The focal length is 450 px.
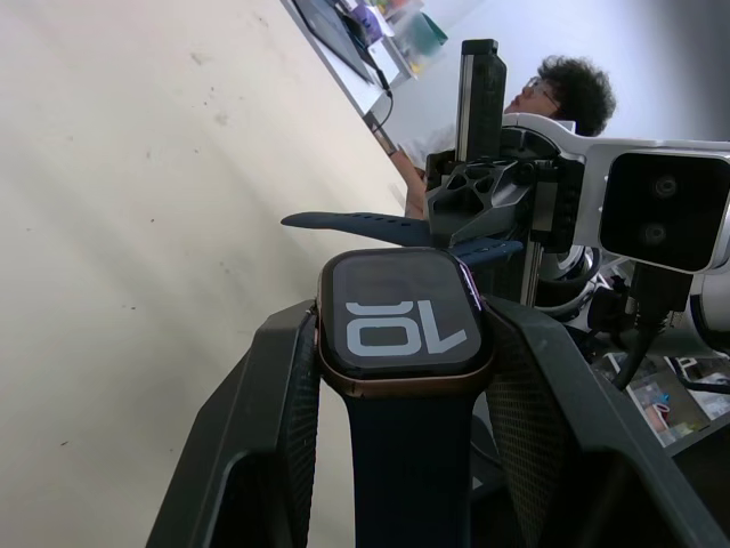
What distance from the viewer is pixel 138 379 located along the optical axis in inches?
5.78

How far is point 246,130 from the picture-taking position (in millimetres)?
288

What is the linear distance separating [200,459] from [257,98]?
0.313 meters

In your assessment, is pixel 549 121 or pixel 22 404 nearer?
pixel 22 404

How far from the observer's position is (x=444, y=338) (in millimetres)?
86

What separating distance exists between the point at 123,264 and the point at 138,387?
0.047 m

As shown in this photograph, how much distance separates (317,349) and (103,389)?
0.088 metres

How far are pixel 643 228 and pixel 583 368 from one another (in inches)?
4.65

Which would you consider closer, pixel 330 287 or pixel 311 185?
pixel 330 287

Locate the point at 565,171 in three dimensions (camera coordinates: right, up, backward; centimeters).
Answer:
(7.7, 3.8, -16.9)

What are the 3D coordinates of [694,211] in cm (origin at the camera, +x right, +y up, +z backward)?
(11.0, 2.0, -14.6)

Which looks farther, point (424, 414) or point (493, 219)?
point (493, 219)

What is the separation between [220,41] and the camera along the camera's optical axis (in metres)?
0.320

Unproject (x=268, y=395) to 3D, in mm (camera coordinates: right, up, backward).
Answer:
(-14, -18, -64)

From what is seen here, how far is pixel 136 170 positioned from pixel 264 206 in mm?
80

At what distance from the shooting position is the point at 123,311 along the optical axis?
155mm

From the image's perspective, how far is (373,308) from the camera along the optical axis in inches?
3.64

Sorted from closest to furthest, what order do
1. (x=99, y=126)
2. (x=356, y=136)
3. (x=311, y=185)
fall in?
1. (x=99, y=126)
2. (x=311, y=185)
3. (x=356, y=136)

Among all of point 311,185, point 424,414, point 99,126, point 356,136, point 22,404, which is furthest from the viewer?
point 356,136

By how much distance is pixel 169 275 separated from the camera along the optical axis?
17.9 cm

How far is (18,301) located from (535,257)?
0.179 m

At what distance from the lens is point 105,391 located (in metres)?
0.136

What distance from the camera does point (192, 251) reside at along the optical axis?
7.70 inches
